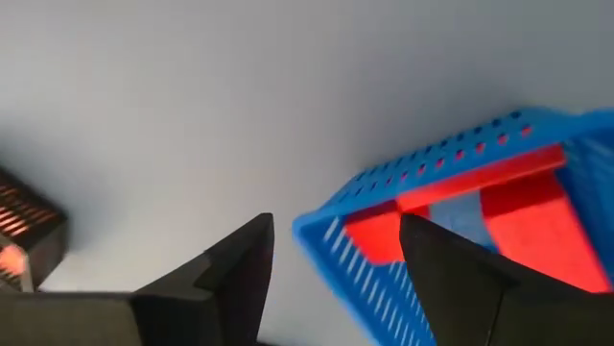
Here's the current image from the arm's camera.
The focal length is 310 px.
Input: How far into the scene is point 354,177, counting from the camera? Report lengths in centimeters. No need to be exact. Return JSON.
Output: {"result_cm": 17}
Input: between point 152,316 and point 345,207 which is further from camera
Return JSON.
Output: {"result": "point 345,207"}
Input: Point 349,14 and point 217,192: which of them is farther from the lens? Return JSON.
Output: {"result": "point 217,192"}
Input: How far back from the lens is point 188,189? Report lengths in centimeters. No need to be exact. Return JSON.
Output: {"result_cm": 23}
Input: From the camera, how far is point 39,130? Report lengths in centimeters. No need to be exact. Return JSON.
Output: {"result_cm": 25}
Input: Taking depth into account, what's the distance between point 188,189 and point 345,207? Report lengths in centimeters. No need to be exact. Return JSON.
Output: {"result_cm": 15}
